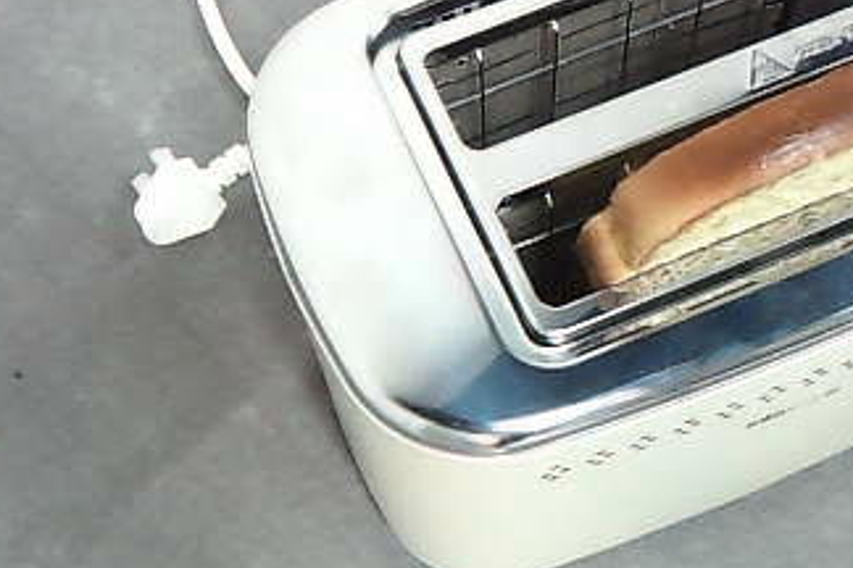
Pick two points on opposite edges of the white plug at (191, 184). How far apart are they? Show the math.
Real size ~ 3.3 cm
Edges: (190, 157), (193, 234)
Apparent size = sqrt((193 - 190)**2 + (234 - 157)**2) = 77 px
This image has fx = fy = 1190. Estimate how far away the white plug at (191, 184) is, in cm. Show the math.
Distance from the camera = focal length * real size / apparent size = 1190 * 3.3 / 77 = 51.0 cm
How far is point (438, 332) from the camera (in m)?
0.311
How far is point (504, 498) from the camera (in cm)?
35.0
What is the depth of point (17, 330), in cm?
52.5
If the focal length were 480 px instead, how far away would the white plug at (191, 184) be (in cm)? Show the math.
Distance from the camera = focal length * real size / apparent size = 480 * 3.3 / 77 = 20.6 cm
